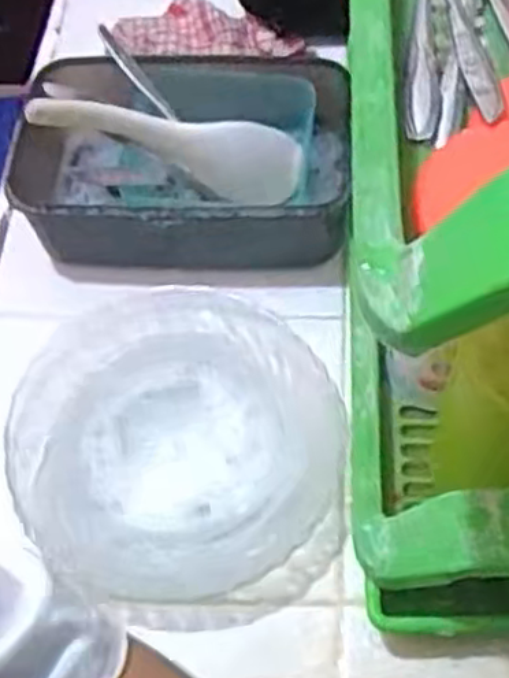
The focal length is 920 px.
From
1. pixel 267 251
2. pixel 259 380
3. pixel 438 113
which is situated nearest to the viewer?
pixel 438 113

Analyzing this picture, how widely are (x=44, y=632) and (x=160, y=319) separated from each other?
31.0cm

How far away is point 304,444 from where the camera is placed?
0.543 meters

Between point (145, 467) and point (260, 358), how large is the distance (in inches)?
3.81

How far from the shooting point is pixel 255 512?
0.529 metres

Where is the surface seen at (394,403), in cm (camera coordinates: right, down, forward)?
(8.9, 4.1, 57.7)

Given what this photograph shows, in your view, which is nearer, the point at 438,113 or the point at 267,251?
the point at 438,113

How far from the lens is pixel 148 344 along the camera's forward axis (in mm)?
592

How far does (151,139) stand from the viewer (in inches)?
25.16

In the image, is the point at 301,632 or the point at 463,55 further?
the point at 301,632

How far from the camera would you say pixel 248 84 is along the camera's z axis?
66.9 cm

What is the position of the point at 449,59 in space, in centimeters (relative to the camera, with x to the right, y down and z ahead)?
(8.4, -11.9, 39.4)

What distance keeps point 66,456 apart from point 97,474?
0.069 ft

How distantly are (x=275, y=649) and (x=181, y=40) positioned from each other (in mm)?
520

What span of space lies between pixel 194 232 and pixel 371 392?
0.188 m

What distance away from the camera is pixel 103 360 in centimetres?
58.7

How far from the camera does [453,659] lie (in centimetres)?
49.8

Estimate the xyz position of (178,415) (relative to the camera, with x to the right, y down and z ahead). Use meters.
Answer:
(-0.046, 0.048, 0.572)

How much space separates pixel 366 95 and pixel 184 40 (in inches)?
19.41

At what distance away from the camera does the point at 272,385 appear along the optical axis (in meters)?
0.568

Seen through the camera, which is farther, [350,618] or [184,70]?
[184,70]

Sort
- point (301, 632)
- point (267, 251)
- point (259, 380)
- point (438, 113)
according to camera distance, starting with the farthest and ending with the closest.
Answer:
point (267, 251) > point (259, 380) > point (301, 632) > point (438, 113)

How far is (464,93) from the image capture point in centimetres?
38.6
